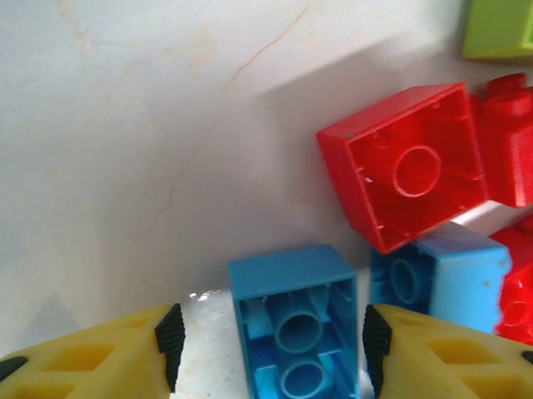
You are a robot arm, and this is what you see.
**Is the long lime green brick seen at x=500, y=24 further left than the gripper is? (yes/no)**
No.

**Relative to the claw's center line in the wrist camera, how far up or down is the long lime green brick seen at x=500, y=24?**
Up: 7.6 cm.

**Along the gripper's pointing direction, how far is the fingertip plane from the long lime green brick seen at x=500, y=24?**
2.1 cm.

